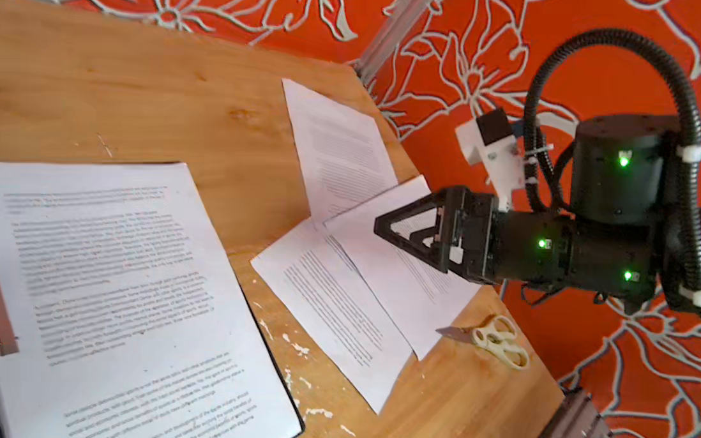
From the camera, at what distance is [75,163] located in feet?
1.31

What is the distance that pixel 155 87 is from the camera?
529 millimetres

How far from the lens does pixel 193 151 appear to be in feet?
1.67

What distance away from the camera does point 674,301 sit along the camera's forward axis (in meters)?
0.32

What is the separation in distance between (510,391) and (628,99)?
1.478 feet

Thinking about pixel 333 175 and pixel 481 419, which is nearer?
pixel 481 419

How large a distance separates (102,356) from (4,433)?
7.5 centimetres

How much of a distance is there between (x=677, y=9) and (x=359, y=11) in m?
0.49

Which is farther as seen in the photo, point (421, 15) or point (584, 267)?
point (421, 15)

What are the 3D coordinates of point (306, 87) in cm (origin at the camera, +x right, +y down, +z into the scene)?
(-8.0, -21.4, 76.2)

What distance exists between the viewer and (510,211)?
385 millimetres

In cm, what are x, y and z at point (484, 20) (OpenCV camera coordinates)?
(24.1, -33.8, 82.6)

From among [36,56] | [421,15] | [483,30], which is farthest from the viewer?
[421,15]

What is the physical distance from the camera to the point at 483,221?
1.171 ft

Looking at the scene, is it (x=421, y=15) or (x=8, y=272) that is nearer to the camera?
(x=8, y=272)

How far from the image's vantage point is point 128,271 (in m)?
0.37

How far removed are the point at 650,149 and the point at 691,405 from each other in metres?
0.59

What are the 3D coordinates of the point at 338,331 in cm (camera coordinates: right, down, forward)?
(-1.6, 12.2, 49.5)

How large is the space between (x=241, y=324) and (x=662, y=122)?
36.9 centimetres

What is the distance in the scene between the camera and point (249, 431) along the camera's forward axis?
0.36 m

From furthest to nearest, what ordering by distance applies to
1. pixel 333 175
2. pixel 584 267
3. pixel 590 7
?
pixel 590 7 > pixel 333 175 > pixel 584 267

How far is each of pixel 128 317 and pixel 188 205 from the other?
5.59 inches

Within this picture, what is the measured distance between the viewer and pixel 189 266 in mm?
415
